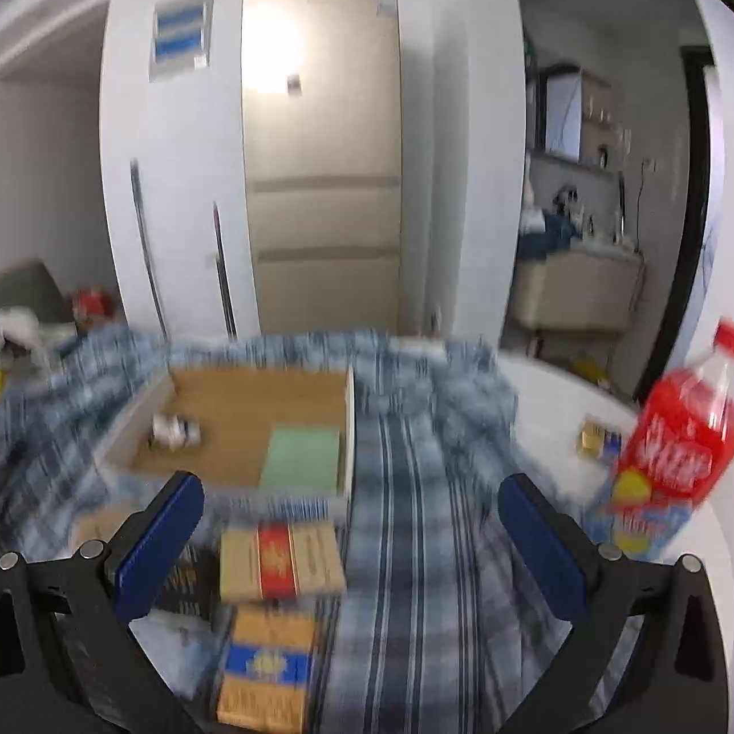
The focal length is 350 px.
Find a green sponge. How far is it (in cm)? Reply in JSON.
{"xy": [303, 457], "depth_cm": 32.8}
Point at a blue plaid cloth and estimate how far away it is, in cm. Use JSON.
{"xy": [442, 629], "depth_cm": 18.8}
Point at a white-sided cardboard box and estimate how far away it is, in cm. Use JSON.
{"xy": [236, 418], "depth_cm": 38.5}
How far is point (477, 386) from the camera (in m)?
0.371
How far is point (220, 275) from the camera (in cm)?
133.0
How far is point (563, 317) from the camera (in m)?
1.370
